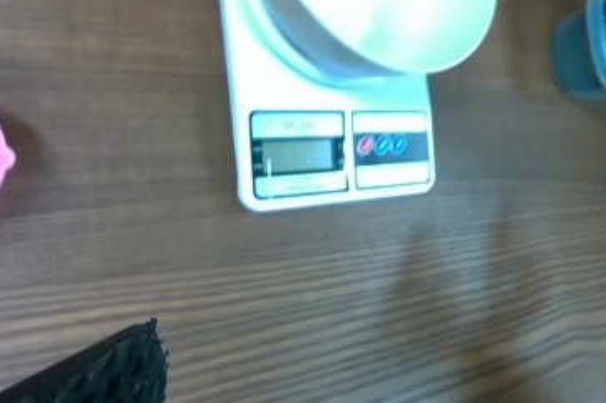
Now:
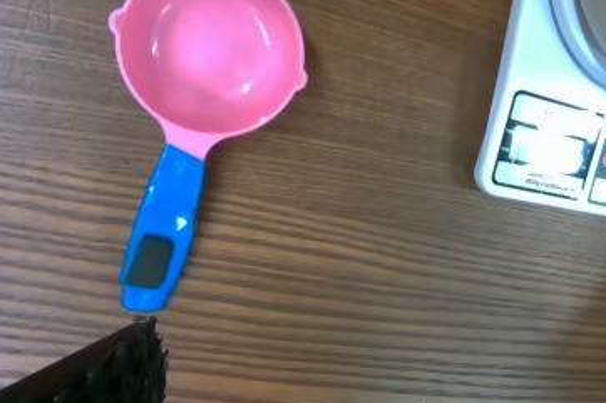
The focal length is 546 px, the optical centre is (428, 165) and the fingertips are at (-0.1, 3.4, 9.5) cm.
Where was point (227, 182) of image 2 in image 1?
out of view
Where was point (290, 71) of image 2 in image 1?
out of view
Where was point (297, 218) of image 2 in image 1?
[63, 294]
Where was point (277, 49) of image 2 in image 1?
out of view
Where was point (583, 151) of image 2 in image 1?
[334, 147]
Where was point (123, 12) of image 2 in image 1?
out of view
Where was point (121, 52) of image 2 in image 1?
out of view
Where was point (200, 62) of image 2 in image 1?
out of view
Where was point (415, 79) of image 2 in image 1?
[151, 129]
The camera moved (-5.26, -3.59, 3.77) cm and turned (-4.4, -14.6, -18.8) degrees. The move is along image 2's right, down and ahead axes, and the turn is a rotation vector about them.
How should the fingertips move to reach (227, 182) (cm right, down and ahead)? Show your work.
Same point in image 1: out of view, so can't triangulate
Depth: about 26.7 cm
Right of the camera = (x - centre x) * depth / focal length = (227 - 428) * 26.7 / 546 = -9.8 cm
Down from the camera = (y - centre y) * depth / focal length = (182 - 165) * 26.7 / 546 = 0.8 cm
From the fingertips = (right, down, depth) - fingertips = (-9.8, 0.8, 26.7) - (-0.1, 3.4, 9.5) = (-9.7, -2.6, 17.2) cm
If I closed now, would that point be between the fingertips? no
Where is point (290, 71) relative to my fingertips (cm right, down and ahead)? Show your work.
Same point in image 1: out of view, so can't triangulate
Depth: about 24.3 cm
Right of the camera = (x - centre x) * depth / focal length = (290 - 428) * 24.3 / 546 = -6.1 cm
Down from the camera = (y - centre y) * depth / focal length = (71 - 165) * 24.3 / 546 = -4.2 cm
From the fingertips = (right, down, depth) - fingertips = (-6.1, -4.2, 24.3) - (-0.1, 3.4, 9.5) = (-6.0, -7.6, 14.8) cm
If I closed now, would that point be between the fingertips? no
